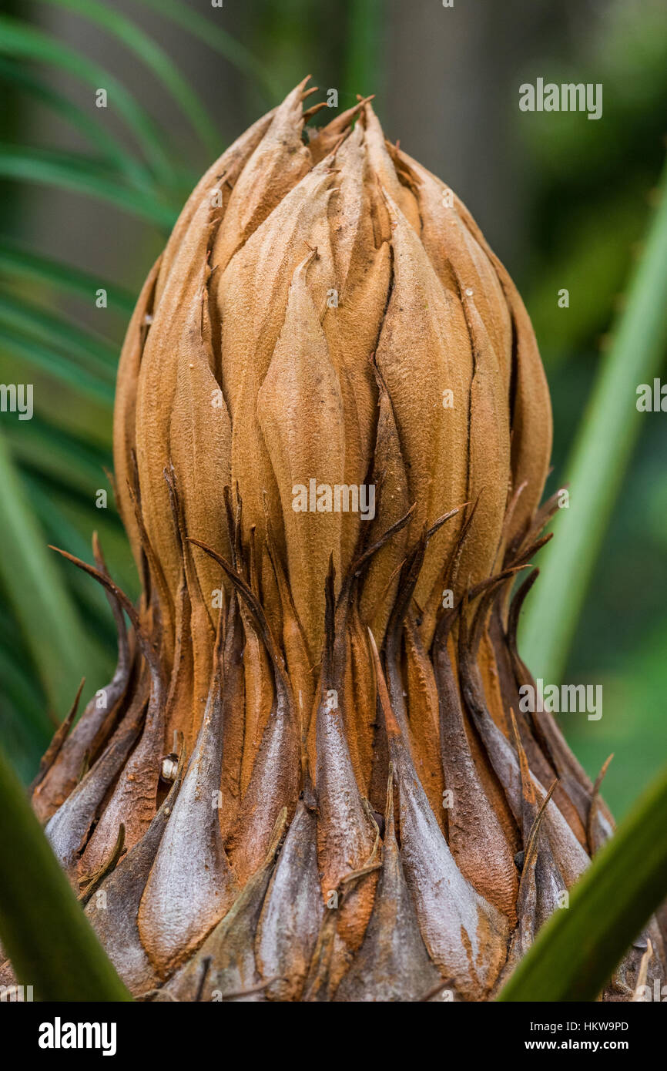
For this image, determine the depth of the pointed scale at [441, 883]. I need it in cm.

The pointed scale at [441, 883] has a depth from the camera of 32.9 centimetres.

If you stretched a string from pixel [216, 245] straight to the pointed scale at [441, 883], how long would it be (cm)?

The actual distance between pixel [216, 245] and the pointed scale at [441, 883] is close to 17.2 centimetres.

Estimate how far from the lens pixel [303, 891] is. I need it in cm.

Looking through the camera, pixel [303, 891] is about 32.7 centimetres away.

